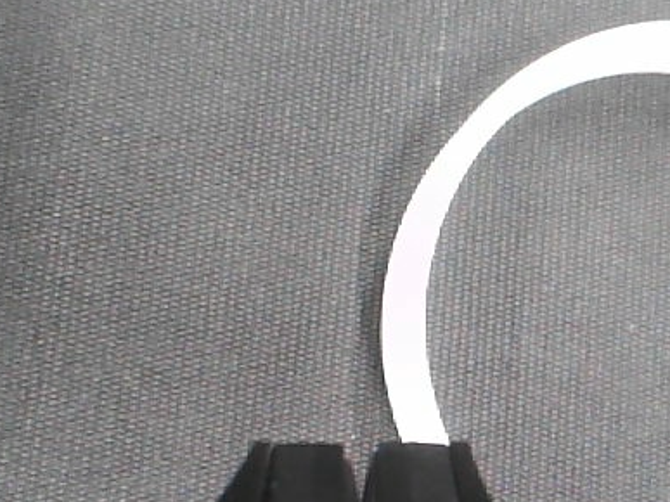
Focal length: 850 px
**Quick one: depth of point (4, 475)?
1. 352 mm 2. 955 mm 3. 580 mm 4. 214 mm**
4

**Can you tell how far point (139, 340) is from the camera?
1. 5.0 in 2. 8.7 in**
2

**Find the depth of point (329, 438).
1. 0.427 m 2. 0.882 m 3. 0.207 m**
3

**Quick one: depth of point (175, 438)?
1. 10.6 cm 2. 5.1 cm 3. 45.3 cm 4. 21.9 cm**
4

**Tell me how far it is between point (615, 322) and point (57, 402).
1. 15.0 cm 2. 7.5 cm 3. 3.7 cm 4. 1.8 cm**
1

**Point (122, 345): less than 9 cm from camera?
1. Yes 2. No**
2

